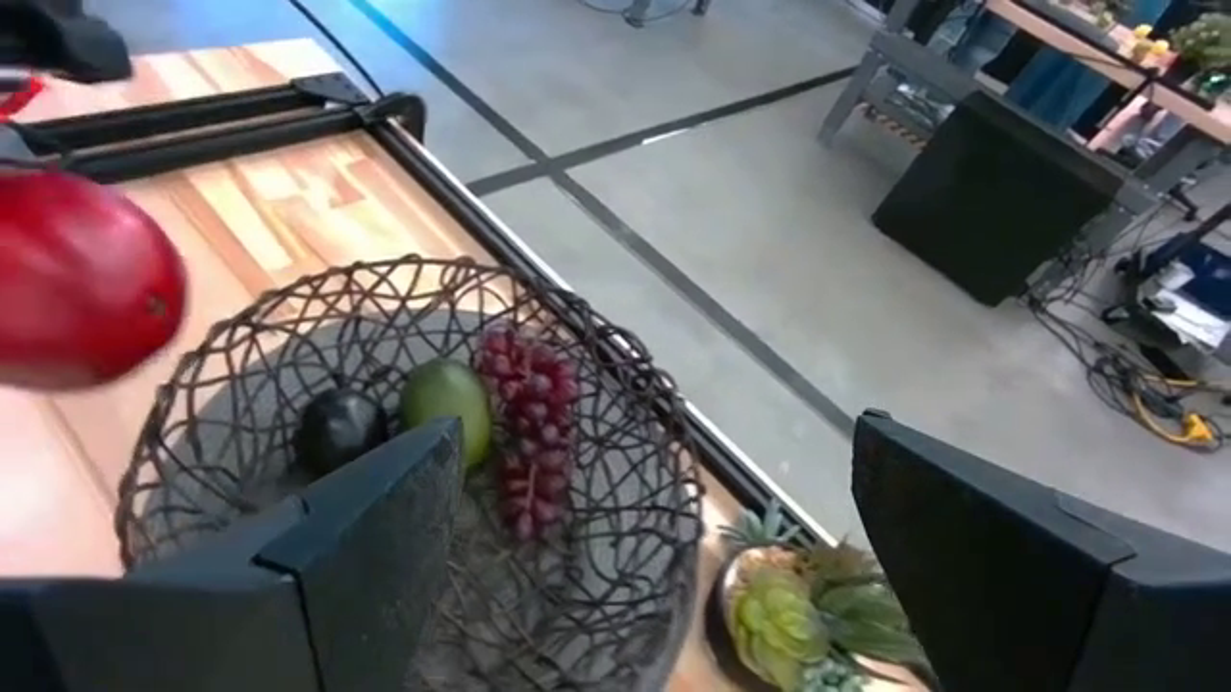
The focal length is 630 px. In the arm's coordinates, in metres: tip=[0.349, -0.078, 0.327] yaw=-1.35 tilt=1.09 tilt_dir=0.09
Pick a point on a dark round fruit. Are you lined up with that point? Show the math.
Dark round fruit: at (339, 427)
Spot straight below the gripper: below the image
Offset right in the image ~ -0.117 m
Offset up in the image ~ 0.158 m
Image right, in the arm's axes = (cos(yaw), sin(yaw)) = (cos(-1.35), sin(-1.35)) = (0.219, -0.976)
Image up, in the arm's axes = (-sin(yaw), cos(yaw)) = (0.976, 0.219)
Move = offset right * image right + offset up * image up = -0.117 * (0.219, -0.976) + 0.158 * (0.976, 0.219) = (0.129, 0.149) m
Target = tip + move = (0.349, -0.078) + (0.129, 0.149) = (0.478, 0.071) m
Distance to move = sqrt(0.129**2 + 0.149**2) = 0.197 m
Lined up (within 0.02 m)? 0.197 >= 0.02, so no
